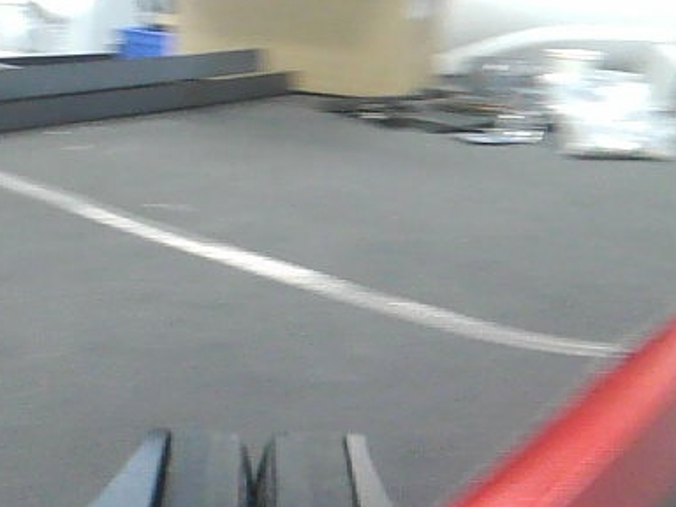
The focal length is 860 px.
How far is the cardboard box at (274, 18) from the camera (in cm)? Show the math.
Real span ≈ 44.8 cm
Edge pixels: (177, 15), (437, 23)
Span in pixels = √((437 − 177)² + (23 − 15)²) = 260 px
Depth = focal length × real span / span in pixels = 860 × 44.8 / 260 = 148.2 cm
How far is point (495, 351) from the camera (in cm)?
50.9
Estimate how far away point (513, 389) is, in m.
0.462
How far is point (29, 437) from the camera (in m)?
0.404
